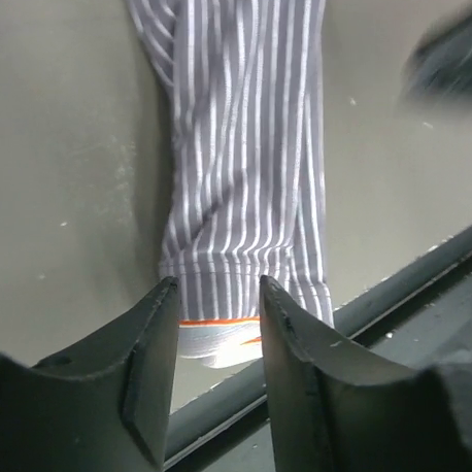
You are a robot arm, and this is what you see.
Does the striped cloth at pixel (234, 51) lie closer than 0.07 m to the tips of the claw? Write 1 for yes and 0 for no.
0
